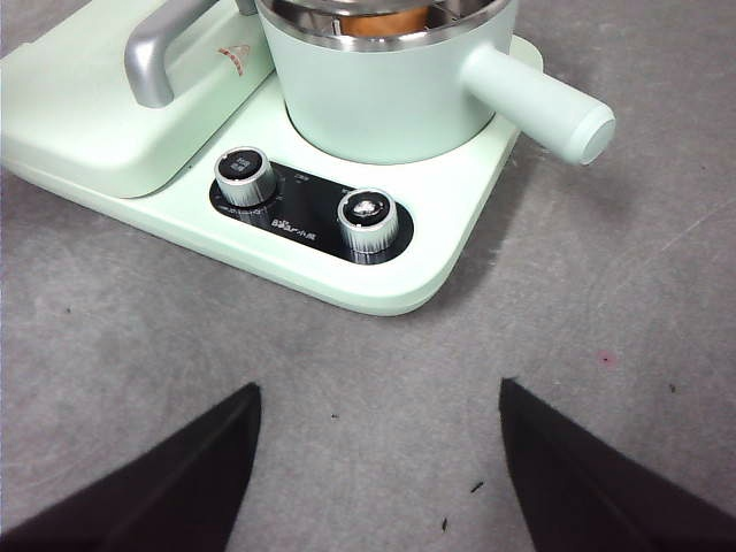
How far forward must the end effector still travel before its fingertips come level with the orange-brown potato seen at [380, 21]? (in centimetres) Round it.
Roughly 19 centimetres
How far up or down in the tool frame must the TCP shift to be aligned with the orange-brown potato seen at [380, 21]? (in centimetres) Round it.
10 centimetres up
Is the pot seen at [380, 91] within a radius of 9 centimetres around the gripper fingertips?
No
